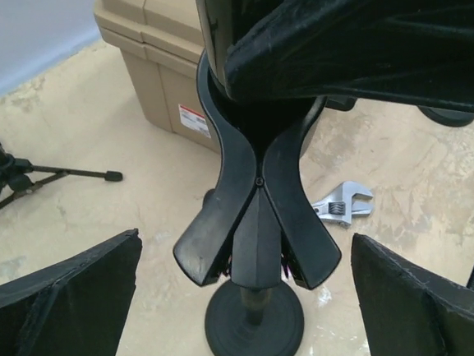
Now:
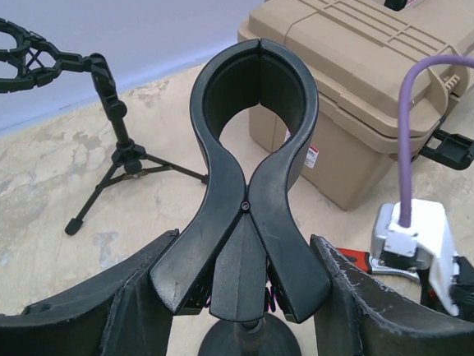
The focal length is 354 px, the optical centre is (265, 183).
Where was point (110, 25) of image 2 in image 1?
out of view
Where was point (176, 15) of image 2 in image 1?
[29, 2]
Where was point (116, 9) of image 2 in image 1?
out of view
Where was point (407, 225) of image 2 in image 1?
hidden
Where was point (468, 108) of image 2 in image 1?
hidden
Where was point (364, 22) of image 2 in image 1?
out of view
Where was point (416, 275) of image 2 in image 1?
[333, 217]
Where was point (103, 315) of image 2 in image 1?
on the gripper
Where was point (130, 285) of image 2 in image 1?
on the gripper
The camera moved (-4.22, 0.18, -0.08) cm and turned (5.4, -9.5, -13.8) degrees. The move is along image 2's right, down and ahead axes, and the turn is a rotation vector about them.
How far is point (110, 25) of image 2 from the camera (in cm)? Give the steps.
Same point in image 1: out of view, so can't triangulate
Estimated depth ≈ 54.7 cm
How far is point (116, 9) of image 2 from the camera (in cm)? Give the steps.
Same point in image 1: out of view, so can't triangulate
Estimated depth ≈ 53.7 cm
